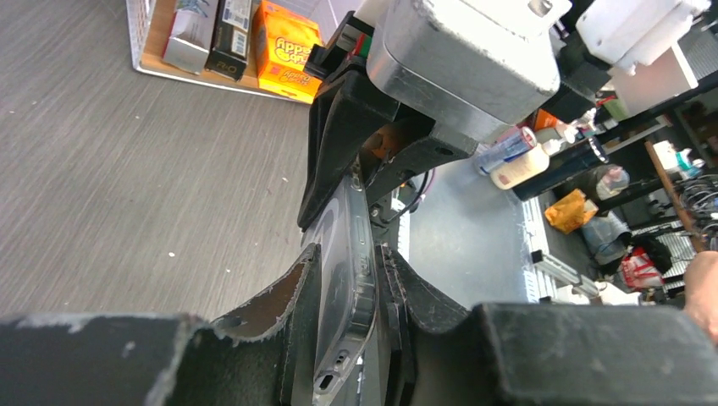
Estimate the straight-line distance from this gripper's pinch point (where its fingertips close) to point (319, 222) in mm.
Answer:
60

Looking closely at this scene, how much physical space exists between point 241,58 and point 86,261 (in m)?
0.31

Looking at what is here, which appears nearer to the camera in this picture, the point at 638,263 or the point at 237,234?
the point at 237,234

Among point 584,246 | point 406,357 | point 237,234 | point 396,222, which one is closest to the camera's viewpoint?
point 406,357

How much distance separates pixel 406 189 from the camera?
67.5cm

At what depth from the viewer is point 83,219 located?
1.160 ft

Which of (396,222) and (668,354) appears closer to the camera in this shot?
(668,354)

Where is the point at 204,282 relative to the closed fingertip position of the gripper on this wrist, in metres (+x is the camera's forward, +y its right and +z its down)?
(0.247, -0.165, 0.068)

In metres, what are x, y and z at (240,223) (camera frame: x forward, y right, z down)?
(0.452, -0.146, 0.025)

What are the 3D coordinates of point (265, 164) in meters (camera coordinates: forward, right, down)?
(0.513, -0.131, -0.055)

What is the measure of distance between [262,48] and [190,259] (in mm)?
337

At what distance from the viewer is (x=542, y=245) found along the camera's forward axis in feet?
2.95

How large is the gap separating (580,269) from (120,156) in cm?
323.4

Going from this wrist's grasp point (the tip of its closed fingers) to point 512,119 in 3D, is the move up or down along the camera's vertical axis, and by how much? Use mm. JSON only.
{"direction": "up", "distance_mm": 40}

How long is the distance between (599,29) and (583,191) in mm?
3474

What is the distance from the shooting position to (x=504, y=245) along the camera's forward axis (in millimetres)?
797

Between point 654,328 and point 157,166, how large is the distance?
1.542 ft

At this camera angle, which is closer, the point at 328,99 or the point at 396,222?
the point at 328,99

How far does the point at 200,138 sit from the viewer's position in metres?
0.47

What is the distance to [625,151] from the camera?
3.54 m

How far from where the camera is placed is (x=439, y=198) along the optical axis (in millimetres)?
729

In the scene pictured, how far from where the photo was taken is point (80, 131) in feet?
1.27

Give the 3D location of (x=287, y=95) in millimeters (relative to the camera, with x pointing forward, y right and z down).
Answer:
(578, -113, -172)

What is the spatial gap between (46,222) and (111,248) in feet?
0.19

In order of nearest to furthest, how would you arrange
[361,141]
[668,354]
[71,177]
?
[668,354], [361,141], [71,177]

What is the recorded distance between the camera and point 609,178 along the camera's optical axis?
9.523 feet

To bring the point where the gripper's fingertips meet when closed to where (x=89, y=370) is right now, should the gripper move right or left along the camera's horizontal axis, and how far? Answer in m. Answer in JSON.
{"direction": "left", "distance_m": 0.020}
